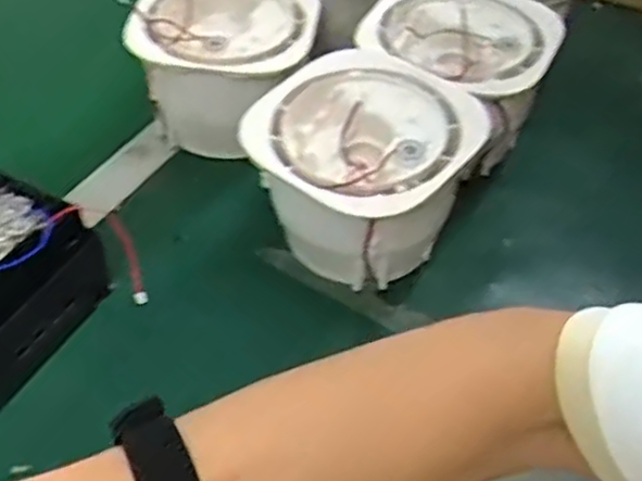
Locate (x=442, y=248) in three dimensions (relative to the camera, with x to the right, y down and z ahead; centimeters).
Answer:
(9.0, 0.6, 57.6)

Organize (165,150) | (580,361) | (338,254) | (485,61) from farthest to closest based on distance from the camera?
(165,150), (485,61), (338,254), (580,361)

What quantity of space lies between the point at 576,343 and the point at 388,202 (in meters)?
0.185

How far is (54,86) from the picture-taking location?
1.760 m

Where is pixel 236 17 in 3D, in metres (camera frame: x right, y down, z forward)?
(-0.071, -0.187, 0.642)

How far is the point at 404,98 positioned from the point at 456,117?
0.125 ft

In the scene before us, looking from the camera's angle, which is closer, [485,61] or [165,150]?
[485,61]

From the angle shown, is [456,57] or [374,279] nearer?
[374,279]

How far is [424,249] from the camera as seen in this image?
53.7cm

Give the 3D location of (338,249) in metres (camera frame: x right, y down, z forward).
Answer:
(0.011, 0.006, 0.503)

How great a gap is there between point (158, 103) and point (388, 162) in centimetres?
21.5

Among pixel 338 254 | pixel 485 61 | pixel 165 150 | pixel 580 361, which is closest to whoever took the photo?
pixel 580 361

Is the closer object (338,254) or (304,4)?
(338,254)

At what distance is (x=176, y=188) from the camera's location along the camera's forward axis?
1.989 ft

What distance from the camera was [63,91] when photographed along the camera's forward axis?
177.5 cm

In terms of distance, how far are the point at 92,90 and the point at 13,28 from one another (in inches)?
8.62

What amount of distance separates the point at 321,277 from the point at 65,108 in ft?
4.738

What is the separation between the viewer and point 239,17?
2.107 feet

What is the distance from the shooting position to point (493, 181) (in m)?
0.614

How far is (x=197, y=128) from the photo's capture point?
0.597 metres

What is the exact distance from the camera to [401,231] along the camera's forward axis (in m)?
0.492

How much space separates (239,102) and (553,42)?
23.8 cm

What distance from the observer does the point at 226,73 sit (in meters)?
0.535
